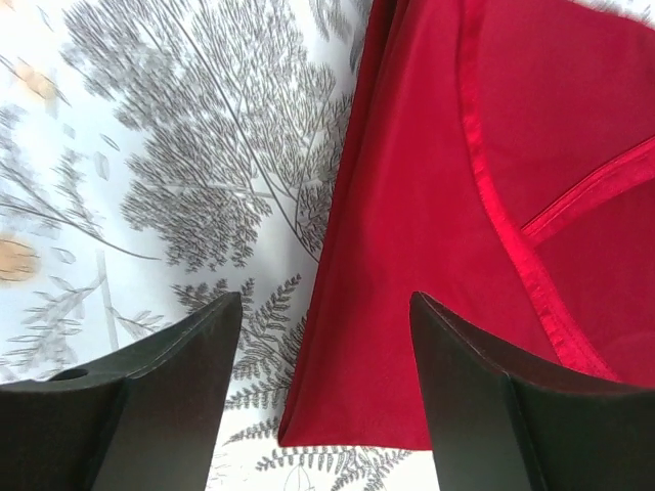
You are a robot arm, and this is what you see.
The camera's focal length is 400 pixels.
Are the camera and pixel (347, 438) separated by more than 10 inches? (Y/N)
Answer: N
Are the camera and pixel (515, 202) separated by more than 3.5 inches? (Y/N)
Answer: Y
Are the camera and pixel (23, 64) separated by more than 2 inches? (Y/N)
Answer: Y
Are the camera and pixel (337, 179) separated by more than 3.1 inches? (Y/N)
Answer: Y
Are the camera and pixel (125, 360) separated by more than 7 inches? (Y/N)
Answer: N
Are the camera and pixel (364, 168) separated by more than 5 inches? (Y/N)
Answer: Y
